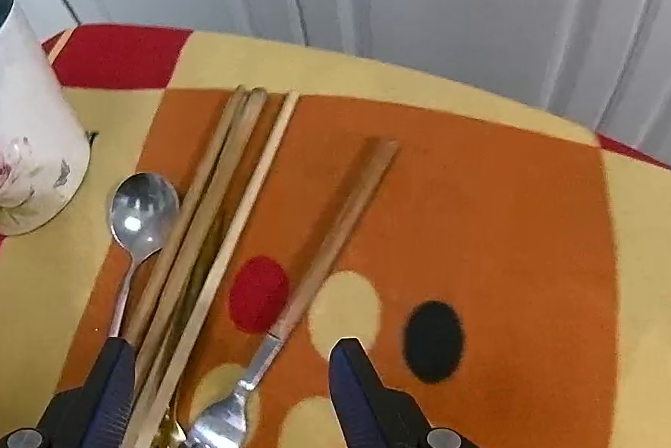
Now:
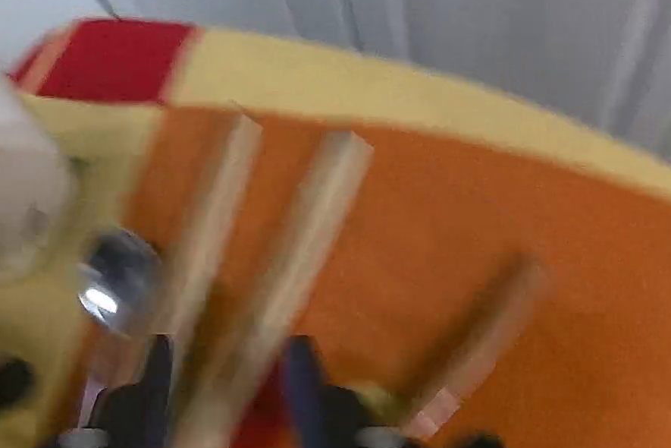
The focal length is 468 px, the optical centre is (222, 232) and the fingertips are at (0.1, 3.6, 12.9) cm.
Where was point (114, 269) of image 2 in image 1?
[139, 199]
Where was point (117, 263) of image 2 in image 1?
[142, 195]
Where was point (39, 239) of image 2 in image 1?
[62, 189]
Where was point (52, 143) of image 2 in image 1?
[74, 115]
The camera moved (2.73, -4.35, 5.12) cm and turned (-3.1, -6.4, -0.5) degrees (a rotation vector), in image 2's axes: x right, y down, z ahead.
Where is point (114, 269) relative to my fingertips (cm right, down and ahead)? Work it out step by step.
Match in image 1: (139, 199)
Lens distortion: small
Without the rotation = (139, 199) rotated by (3.1, 6.4, 0.5) degrees = (192, 174)
Shift in y = 174 - 269 = -95 px
Pixels from centre = 174 - 232 = -58 px
Depth = (focal length · move down - pixels from centre · move ahead) / shift = (468 · (-4.35) - (-58) · 5.12) / (-95) = (-2035.8 - (-296.96)) / (-95) = -1738.84 / (-95) = 18.3 cm
Right of the camera = (x - centre x) · depth / focal length = (114 - 222) · 18.3 / 468 = -4.2 cm
Down from the camera = (y - centre y) · depth / focal length = (269 - 232) · 18.3 / 468 = 1.4 cm
From the fingertips = (right, down, depth) - fingertips = (-4.2, 1.4, 18.3) - (0.1, 3.6, 12.9) = (-4.3, -2.2, 5.4) cm
Between the fingers? no
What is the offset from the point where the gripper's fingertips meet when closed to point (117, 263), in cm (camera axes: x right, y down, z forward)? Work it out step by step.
Match in image 1: (142, 195)
Lens distortion: small
Without the rotation = (142, 195) rotated by (3.1, 6.4, 0.5) degrees = (195, 170)
Shift in y = 170 - 263 = -93 px
Pixels from centre = 170 - 232 = -62 px
Depth = (focal length · move down - pixels from centre · move ahead) / shift = (468 · (-4.35) - (-62) · 5.12) / (-93) = (-2035.8 - (-317.44)) / (-93) = -1718.36 / (-93) = 18.5 cm
Right of the camera = (x - centre x) · depth / focal length = (117 - 222) · 18.5 / 468 = -4.2 cm
Down from the camera = (y - centre y) · depth / focal length = (263 - 232) · 18.5 / 468 = 1.2 cm
From the fingertips = (right, down, depth) - fingertips = (-4.2, 1.2, 18.5) - (0.1, 3.6, 12.9) = (-4.3, -2.4, 5.6) cm
Between the fingers? no
